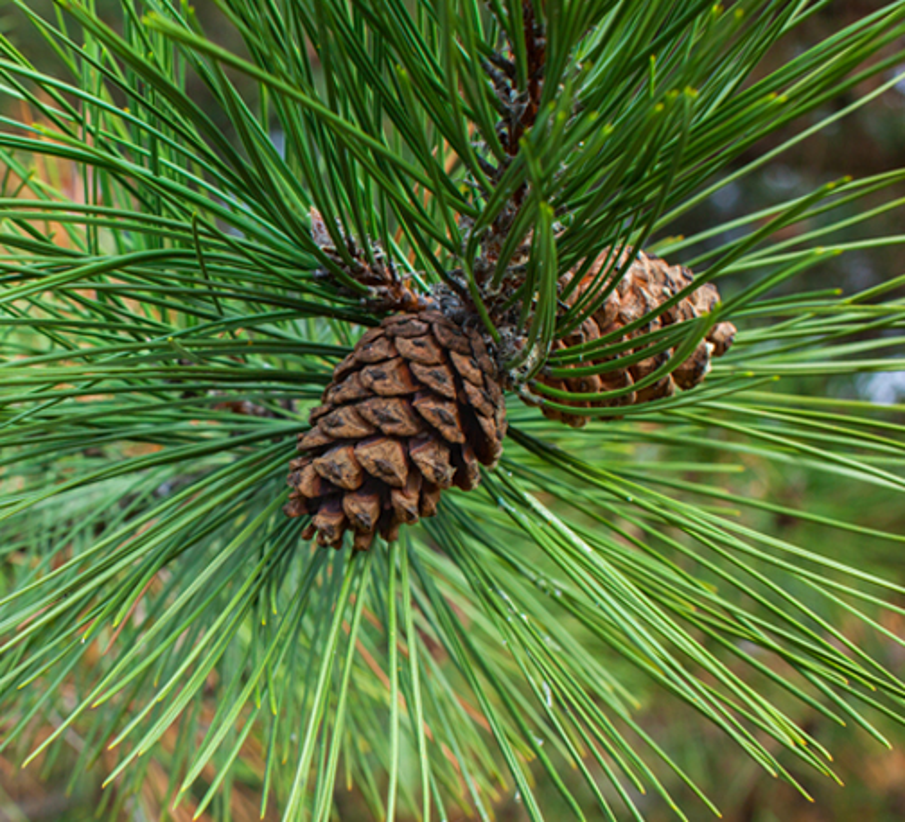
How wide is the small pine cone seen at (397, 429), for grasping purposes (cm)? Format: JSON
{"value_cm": 4.2}
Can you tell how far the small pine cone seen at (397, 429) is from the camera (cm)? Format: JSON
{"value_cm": 21.5}
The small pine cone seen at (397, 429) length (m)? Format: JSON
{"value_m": 0.063}
